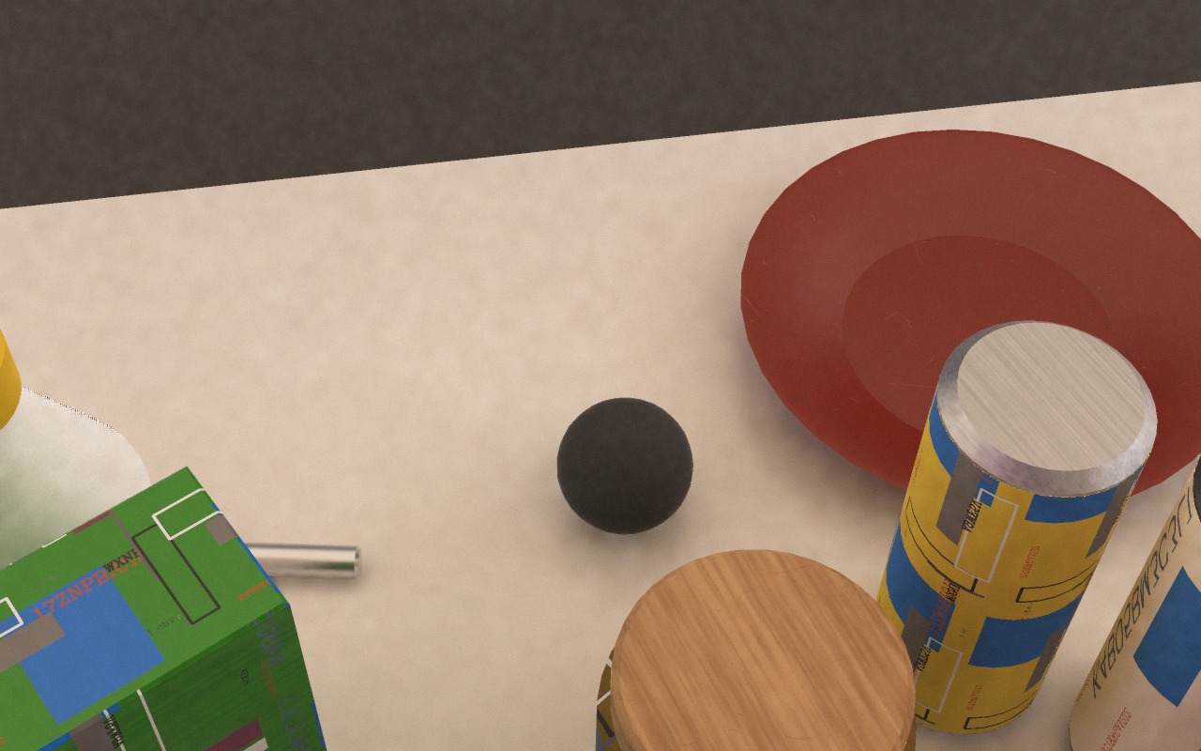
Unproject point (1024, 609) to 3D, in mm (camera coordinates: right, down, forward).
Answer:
(110, 61, 440)

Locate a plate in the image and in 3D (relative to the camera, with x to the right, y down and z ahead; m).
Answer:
(955, 268), at (0.127, -0.038, 0.609)

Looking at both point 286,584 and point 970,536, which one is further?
point 286,584

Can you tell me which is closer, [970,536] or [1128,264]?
[970,536]

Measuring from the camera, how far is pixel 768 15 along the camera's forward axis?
1079 millimetres

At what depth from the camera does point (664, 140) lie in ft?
2.14

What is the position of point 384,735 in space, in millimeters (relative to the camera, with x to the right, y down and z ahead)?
(-63, 106, 498)

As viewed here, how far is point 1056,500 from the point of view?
0.40 m

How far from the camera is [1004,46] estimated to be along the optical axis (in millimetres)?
1135

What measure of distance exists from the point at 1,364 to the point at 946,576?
0.24 m

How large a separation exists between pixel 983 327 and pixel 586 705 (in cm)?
19.9

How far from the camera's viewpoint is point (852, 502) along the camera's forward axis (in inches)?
21.70

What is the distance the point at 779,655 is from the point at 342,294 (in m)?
0.25

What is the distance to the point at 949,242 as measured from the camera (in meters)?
0.62

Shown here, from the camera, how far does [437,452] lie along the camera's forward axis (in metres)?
0.56

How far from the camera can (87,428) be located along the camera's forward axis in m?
0.38

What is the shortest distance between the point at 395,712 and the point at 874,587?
0.502ft

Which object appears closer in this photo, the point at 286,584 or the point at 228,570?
the point at 228,570
